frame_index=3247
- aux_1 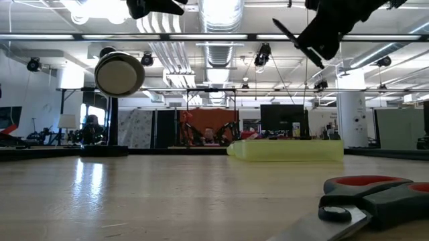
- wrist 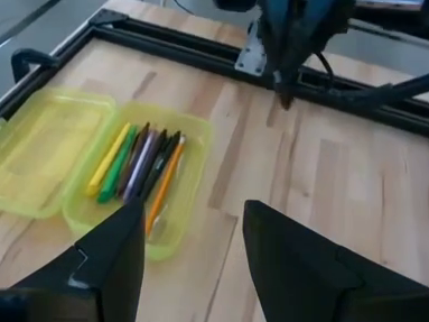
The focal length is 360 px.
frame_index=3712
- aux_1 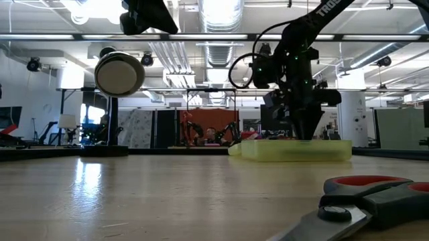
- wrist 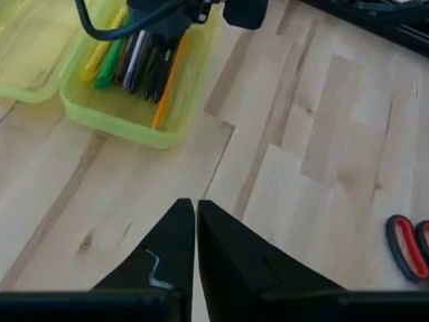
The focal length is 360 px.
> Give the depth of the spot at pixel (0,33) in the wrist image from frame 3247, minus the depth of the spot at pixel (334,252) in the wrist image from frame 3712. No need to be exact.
1604 mm
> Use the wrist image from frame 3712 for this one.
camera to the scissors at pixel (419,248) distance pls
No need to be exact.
about 421 mm
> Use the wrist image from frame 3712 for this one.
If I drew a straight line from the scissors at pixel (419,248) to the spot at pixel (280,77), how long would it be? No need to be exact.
about 253 mm
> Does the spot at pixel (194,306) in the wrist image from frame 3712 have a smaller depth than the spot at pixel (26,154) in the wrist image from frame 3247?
yes
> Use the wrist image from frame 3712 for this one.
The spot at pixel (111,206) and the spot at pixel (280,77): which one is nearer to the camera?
the spot at pixel (111,206)
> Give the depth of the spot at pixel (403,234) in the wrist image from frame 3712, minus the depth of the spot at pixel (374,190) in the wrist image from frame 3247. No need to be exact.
-118 mm
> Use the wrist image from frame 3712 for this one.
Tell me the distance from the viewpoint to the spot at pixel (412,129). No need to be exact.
about 514 mm
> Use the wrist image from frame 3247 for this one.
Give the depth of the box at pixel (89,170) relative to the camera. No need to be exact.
about 462 mm
